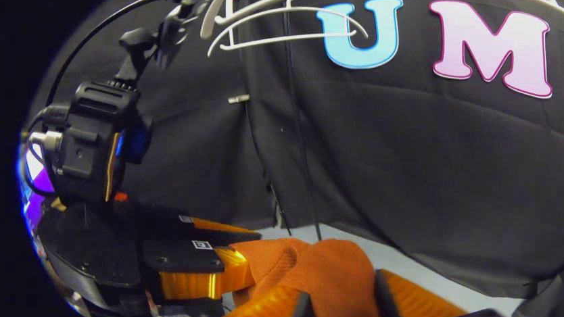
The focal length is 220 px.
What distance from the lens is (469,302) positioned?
40.3cm

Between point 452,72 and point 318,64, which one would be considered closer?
point 452,72

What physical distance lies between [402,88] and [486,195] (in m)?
0.451

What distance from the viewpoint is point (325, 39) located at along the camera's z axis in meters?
0.640

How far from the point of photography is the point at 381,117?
0.615 m

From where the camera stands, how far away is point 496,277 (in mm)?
381

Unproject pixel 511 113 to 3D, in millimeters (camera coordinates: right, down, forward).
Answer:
(539, -150, 287)

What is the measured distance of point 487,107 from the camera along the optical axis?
34.0 cm

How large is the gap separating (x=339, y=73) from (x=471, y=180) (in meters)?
0.583

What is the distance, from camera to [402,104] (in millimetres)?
544

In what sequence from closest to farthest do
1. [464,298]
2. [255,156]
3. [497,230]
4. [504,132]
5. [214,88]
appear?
[504,132] < [497,230] < [464,298] < [214,88] < [255,156]

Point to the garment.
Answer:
[330,264]

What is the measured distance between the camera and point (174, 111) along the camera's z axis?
38.04 inches

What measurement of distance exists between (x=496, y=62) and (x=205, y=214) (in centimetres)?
154.2

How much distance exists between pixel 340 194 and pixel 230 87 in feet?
2.555

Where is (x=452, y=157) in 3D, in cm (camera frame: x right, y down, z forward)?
(47.5, -1.2, 47.3)

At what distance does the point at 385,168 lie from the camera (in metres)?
0.676

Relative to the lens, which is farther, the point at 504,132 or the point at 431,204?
the point at 431,204
